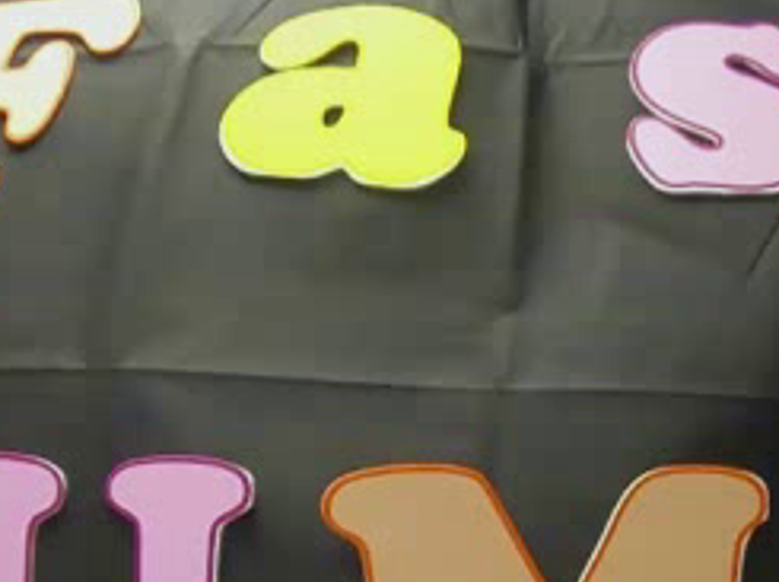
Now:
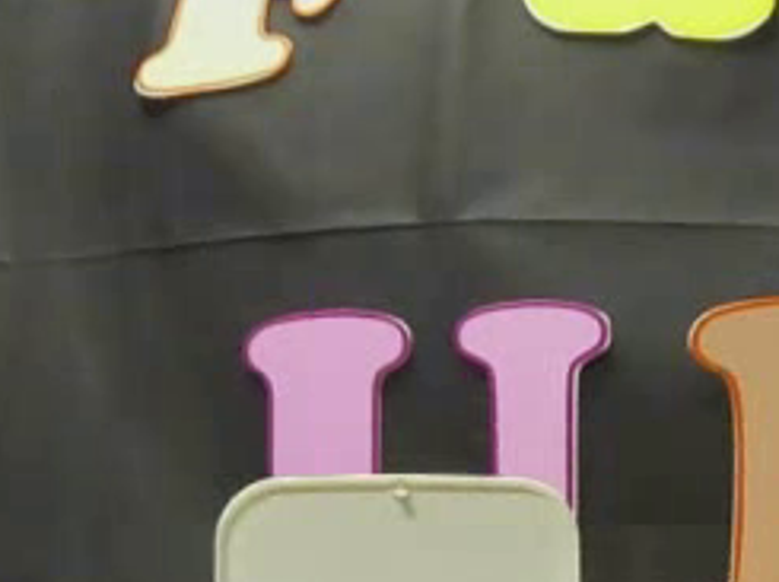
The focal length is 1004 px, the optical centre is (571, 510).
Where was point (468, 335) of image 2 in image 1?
[119, 487]
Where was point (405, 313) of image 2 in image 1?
[62, 460]
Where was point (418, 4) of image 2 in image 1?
[121, 136]
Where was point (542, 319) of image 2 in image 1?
[189, 475]
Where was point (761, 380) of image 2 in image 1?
[395, 549]
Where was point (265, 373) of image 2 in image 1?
out of view
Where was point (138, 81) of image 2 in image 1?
out of view
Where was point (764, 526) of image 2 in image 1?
out of view
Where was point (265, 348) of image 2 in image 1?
out of view
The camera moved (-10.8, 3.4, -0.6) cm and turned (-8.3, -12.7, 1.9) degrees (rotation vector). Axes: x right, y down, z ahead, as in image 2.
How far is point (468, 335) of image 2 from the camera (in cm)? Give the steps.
Same point in image 1: (119, 487)
Lens distortion: too large to triangulate
Depth ≈ 79.2 cm
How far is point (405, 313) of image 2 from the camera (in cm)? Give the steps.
Same point in image 1: (62, 460)
Lens distortion: too large to triangulate
Depth ≈ 80.6 cm
